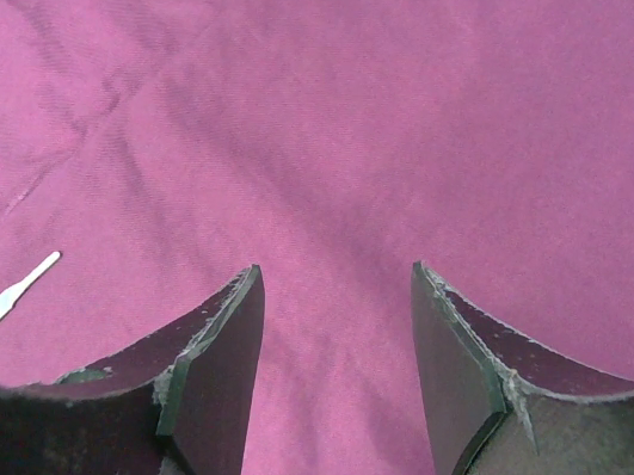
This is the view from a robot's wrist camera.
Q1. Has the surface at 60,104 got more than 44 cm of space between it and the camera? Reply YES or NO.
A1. NO

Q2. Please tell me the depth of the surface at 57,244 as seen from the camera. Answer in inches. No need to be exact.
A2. 10 in

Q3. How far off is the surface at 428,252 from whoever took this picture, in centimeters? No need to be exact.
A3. 24 cm

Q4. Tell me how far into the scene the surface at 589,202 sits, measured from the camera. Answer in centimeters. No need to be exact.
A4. 23 cm

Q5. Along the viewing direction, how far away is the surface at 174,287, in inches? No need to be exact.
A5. 10 in

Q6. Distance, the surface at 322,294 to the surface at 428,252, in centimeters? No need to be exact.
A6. 5 cm

